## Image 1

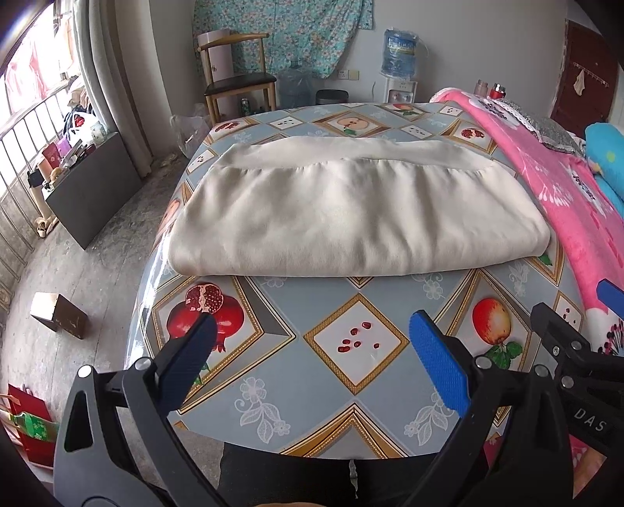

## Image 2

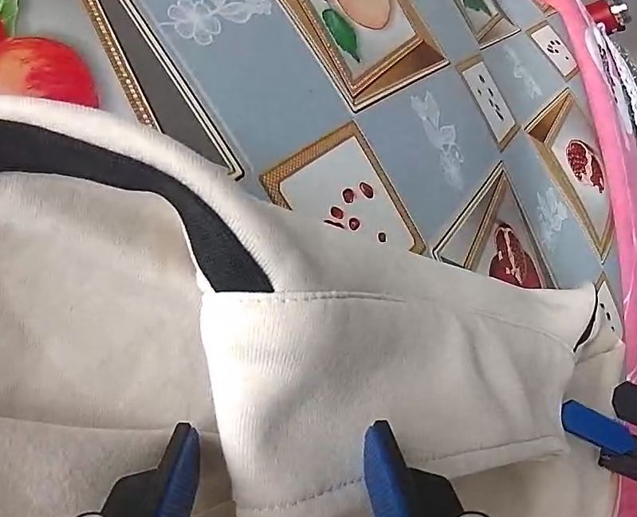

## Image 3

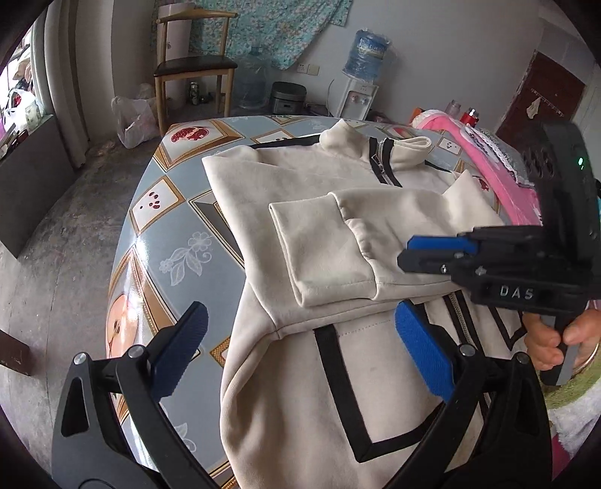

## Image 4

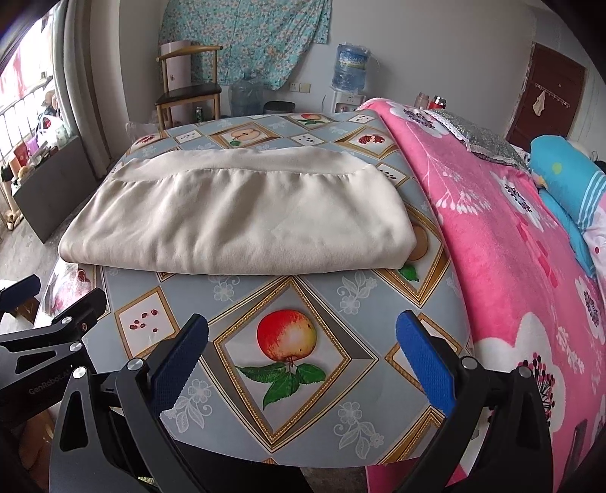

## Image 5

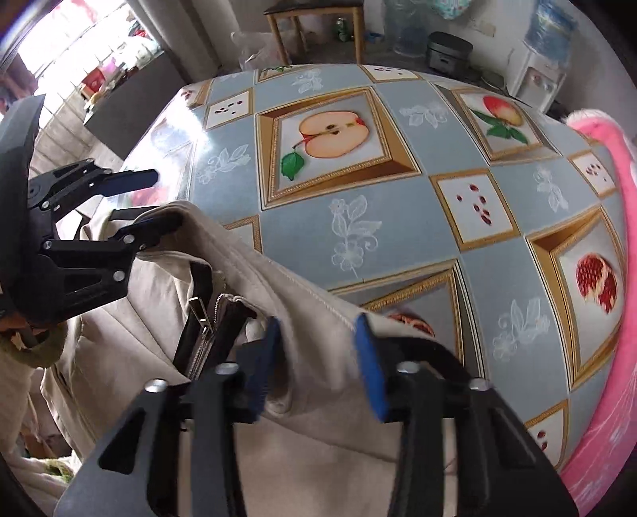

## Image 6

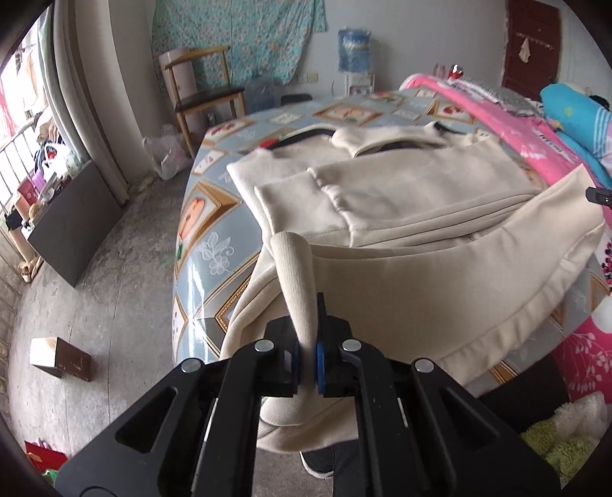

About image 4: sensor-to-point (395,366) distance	19 centimetres
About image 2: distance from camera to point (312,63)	20 centimetres
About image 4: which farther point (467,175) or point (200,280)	Point (467,175)
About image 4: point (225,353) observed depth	19 centimetres
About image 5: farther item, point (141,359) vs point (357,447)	Point (141,359)
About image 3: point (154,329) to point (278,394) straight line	11 centimetres
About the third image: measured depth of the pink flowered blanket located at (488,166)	47 centimetres
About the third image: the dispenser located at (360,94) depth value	146 centimetres
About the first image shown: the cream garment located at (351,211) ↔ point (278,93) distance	175 centimetres
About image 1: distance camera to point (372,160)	30 centimetres
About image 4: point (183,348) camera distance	8 centimetres
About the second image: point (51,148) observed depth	10 centimetres
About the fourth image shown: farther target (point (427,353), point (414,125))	Point (414,125)
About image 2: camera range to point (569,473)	25 centimetres
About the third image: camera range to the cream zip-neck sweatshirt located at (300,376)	15 centimetres
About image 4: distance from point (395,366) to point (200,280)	22 centimetres
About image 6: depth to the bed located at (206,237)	25 centimetres
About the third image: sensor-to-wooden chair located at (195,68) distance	76 centimetres
